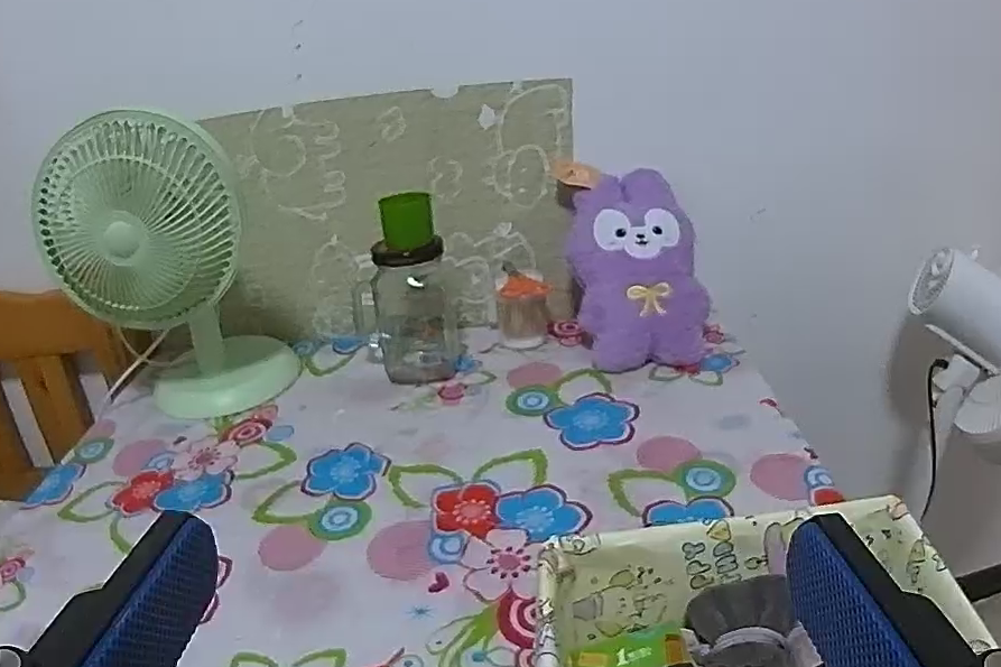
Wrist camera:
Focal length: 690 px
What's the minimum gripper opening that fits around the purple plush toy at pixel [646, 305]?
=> Approximately 4.8in
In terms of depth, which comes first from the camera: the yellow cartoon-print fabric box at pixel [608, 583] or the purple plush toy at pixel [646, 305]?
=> The yellow cartoon-print fabric box
